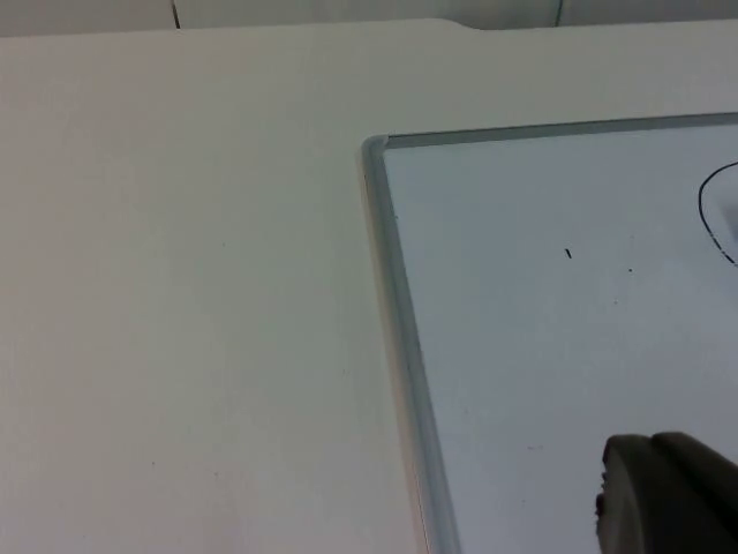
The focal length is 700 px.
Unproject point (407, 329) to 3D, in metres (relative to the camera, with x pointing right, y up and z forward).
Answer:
(0.023, -0.027, 0.472)

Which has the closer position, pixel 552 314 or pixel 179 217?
pixel 552 314

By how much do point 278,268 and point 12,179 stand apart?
22.8cm

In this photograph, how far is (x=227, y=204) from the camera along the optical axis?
1.788 ft

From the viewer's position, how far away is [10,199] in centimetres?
53.8

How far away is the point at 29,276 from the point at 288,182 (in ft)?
0.653

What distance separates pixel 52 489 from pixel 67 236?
199 millimetres

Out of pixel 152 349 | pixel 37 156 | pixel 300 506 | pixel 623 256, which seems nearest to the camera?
pixel 300 506

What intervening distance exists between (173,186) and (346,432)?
255 mm

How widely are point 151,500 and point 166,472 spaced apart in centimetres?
1.7

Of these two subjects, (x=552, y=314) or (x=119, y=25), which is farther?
(x=119, y=25)

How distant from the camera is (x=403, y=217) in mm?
543

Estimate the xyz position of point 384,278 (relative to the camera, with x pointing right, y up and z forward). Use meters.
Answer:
(0.008, 0.008, 0.502)

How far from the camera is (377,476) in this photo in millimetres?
404

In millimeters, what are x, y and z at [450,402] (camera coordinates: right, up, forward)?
(47, -69, 437)

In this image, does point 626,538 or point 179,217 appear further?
point 179,217

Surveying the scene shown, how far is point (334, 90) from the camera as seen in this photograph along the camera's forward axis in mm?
648

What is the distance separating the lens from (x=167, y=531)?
38.0 cm

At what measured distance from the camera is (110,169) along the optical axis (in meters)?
0.565

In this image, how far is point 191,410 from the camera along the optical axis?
428 mm

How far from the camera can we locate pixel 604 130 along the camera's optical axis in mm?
618

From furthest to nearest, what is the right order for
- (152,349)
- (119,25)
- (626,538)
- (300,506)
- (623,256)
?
(119,25)
(623,256)
(152,349)
(300,506)
(626,538)

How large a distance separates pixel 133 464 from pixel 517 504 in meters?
0.217
